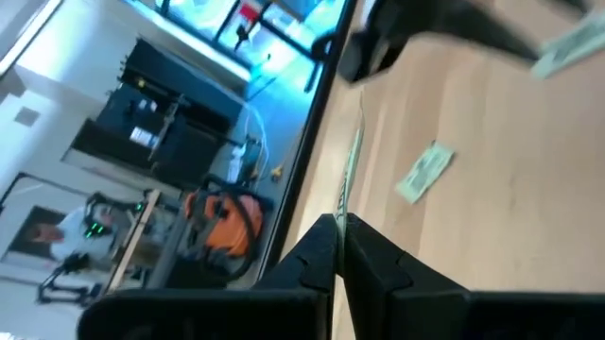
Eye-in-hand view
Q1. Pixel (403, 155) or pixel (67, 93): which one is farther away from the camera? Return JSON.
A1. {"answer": "pixel (67, 93)"}

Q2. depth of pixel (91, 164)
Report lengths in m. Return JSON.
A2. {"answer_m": 3.68}

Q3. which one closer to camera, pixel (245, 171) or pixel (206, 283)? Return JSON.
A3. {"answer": "pixel (206, 283)"}

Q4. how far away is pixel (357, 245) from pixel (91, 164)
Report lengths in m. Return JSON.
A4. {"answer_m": 4.45}

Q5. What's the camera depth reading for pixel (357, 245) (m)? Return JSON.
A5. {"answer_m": 0.08}

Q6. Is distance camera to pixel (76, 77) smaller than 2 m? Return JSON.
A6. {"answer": false}

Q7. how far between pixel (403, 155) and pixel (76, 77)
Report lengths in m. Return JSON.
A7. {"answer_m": 4.56}

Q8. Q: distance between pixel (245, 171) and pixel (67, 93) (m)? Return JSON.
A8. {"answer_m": 2.35}

